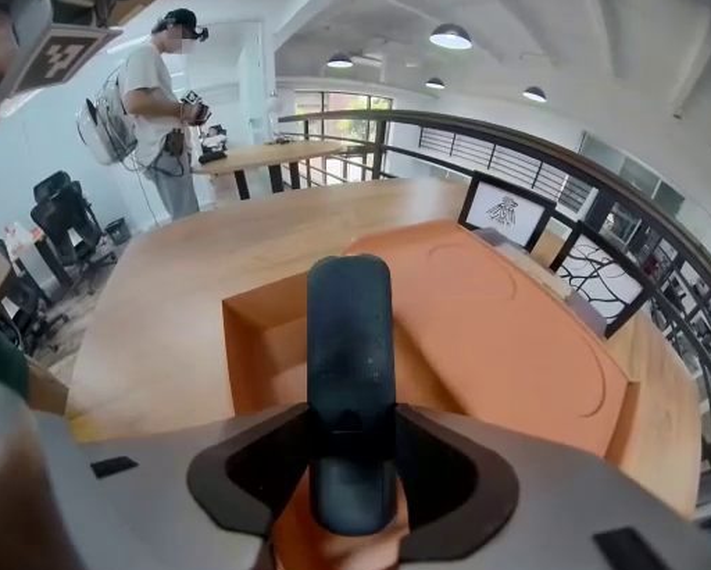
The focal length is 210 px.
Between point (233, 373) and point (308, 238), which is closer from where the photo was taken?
point (233, 373)

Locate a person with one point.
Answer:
[163,91]

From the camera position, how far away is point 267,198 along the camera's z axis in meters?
0.472

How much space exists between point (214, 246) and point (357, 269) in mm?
329

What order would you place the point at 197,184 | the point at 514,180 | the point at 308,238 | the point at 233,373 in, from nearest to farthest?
the point at 233,373, the point at 308,238, the point at 197,184, the point at 514,180

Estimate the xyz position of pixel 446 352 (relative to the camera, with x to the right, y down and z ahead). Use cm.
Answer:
(5.9, 4.3, 12.5)

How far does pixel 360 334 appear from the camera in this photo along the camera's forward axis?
95 millimetres

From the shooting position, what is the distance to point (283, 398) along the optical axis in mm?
148

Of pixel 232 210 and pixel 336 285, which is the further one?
pixel 232 210

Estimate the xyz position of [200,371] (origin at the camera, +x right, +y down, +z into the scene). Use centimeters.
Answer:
(-14.9, 8.1, 16.4)

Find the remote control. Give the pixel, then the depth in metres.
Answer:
(349,349), 0.093 metres

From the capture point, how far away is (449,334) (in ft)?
0.439

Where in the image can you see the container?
(503, 339)

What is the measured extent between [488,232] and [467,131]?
834 millimetres

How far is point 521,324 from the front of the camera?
5.46 inches

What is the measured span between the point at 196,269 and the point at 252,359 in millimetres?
204

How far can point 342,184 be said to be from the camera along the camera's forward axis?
55.6 cm

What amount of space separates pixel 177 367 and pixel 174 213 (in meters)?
1.317

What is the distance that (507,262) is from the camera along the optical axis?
18.8cm

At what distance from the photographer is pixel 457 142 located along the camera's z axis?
18.981 ft
